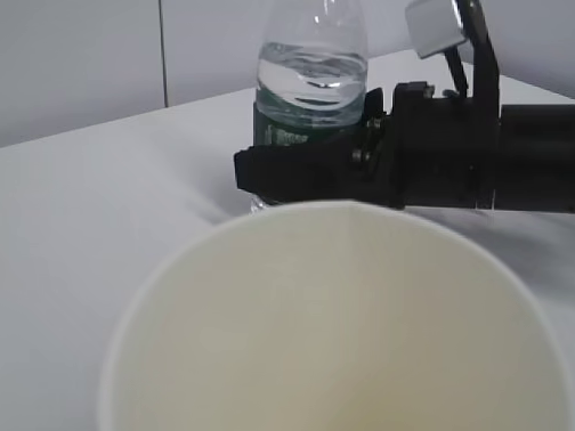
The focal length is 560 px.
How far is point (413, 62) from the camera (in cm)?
67.4
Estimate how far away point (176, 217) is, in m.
0.332
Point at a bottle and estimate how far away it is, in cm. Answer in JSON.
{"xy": [313, 57], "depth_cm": 26.3}
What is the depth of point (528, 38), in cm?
65.8
